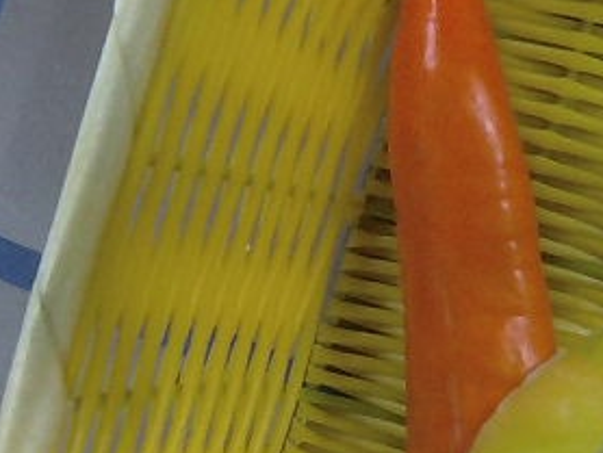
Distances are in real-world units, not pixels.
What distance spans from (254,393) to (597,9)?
0.359 ft

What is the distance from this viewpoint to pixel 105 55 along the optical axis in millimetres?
179

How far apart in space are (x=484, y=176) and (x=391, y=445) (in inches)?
2.68

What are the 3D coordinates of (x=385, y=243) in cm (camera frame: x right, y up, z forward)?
(1.9, -0.4, 22.6)

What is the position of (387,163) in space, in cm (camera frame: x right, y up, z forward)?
(1.9, 1.4, 22.4)

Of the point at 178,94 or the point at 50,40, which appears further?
the point at 50,40

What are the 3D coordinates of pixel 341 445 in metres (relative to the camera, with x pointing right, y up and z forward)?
(0.009, -0.050, 0.228)

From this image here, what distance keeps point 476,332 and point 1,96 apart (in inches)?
5.22

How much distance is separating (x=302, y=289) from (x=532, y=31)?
7.4cm

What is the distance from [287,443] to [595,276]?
0.080 meters

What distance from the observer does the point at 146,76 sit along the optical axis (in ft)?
0.590

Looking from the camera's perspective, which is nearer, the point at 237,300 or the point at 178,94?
the point at 178,94

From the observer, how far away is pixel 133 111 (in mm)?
180

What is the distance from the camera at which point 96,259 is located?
0.593 ft

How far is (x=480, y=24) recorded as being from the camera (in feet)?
0.665

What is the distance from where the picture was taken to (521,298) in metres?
0.193

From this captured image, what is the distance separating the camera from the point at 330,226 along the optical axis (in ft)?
0.731

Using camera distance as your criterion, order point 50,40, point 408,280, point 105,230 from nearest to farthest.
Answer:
point 105,230 → point 408,280 → point 50,40

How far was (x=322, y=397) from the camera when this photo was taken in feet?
0.752

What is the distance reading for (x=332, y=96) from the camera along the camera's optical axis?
21.3 cm

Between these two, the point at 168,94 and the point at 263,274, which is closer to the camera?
the point at 168,94

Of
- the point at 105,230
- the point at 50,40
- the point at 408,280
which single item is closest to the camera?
the point at 105,230

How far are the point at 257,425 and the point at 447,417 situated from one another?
4.9 cm
